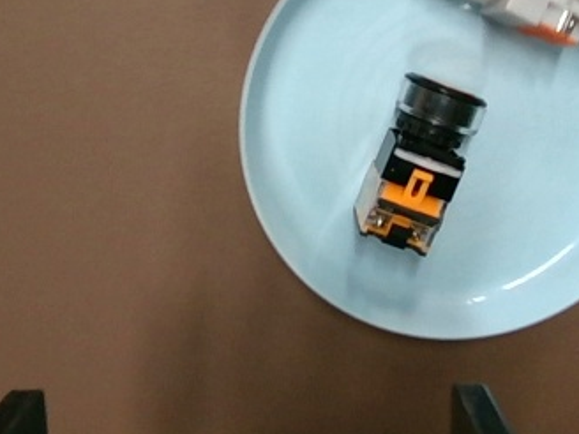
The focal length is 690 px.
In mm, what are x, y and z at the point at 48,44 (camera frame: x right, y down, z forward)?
(-100, -71, 277)

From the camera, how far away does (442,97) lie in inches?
10.14

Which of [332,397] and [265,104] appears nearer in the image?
[265,104]

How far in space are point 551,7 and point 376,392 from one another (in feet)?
0.61

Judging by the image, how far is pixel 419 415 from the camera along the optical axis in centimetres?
33.2

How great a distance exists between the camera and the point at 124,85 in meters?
0.28

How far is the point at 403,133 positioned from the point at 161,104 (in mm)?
101

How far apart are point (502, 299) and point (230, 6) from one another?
0.17 m

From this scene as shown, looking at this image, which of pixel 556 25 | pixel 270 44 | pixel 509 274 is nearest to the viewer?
pixel 556 25

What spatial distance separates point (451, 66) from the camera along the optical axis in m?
0.28

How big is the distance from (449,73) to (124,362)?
0.636ft

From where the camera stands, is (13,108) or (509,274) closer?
(13,108)

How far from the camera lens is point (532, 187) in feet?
0.98

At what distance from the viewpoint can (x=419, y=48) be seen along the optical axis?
0.28 meters

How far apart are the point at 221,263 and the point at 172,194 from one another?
0.04 metres

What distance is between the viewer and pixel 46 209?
0.30 metres

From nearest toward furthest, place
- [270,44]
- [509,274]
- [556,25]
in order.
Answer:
[556,25], [270,44], [509,274]

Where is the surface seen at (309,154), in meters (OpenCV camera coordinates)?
(0.009, -0.027, 0.291)

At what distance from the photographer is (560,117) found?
28.8 cm

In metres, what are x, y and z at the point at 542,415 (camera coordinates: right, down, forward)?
(0.120, 0.093, 0.332)

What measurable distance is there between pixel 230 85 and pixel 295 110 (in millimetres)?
29

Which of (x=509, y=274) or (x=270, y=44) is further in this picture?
(x=509, y=274)

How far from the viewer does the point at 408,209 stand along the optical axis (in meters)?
0.27
